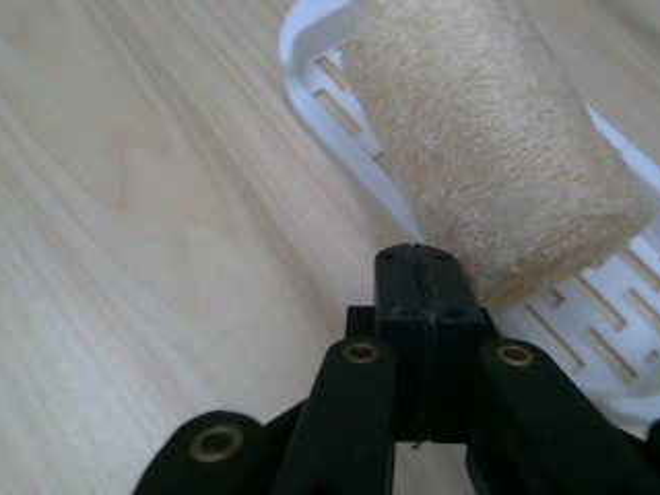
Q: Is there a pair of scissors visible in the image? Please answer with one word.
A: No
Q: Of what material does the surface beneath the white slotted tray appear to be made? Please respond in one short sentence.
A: The surface appears to be made of light-coloured wood or a wood-grain laminate.
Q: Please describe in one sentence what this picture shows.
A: A black robotic gripper with closed jaws is positioned in front of a tan cylindrical loofah that rests on a white slotted tray upon a pale wood-grain surface.
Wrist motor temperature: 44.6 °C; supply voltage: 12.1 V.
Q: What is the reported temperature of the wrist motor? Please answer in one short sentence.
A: The wrist motor temperature is 44.6 °C.
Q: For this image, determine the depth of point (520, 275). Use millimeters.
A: 84 millimetres
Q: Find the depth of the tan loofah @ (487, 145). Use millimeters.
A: 103 millimetres
